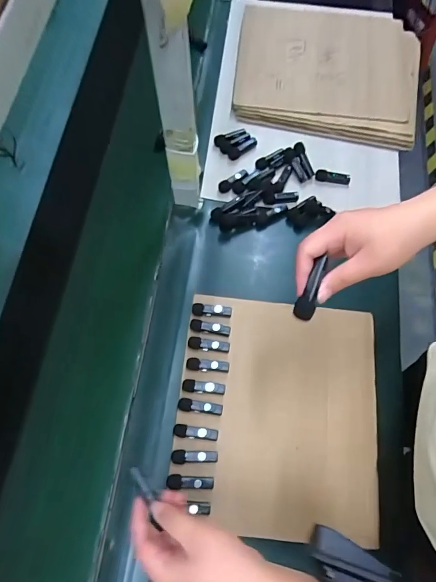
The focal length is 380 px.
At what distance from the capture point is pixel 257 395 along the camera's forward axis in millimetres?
552

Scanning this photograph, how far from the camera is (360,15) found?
94.4 centimetres

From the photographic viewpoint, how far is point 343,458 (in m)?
0.51

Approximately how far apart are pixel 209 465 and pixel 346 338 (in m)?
0.29

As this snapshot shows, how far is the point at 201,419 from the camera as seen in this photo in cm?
52.8

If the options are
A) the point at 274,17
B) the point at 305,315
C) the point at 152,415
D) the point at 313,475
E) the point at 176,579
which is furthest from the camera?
the point at 274,17

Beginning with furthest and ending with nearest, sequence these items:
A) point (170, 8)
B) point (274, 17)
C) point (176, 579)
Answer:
point (274, 17) → point (170, 8) → point (176, 579)

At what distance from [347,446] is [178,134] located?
51.2 cm

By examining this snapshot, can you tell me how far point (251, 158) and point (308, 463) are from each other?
1.821 ft

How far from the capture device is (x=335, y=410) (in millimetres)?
547

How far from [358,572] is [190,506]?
0.804 ft

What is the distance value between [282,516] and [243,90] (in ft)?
2.54

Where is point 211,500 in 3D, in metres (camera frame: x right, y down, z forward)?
(-0.008, 0.290, 0.478)

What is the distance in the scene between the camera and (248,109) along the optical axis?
0.81 meters

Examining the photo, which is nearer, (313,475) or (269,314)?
(313,475)

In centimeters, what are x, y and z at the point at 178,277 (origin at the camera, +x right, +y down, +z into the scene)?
(-7.3, -1.6, 71.1)

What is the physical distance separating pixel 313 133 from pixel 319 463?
618mm

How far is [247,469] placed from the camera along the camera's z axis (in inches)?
19.82

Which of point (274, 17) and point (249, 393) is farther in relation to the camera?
point (274, 17)

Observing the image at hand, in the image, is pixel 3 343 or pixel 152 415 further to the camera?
pixel 3 343

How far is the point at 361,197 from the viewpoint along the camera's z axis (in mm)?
849

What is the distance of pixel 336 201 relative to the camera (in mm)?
862

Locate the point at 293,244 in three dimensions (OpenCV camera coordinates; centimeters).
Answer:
(14.0, -7.6, 70.9)
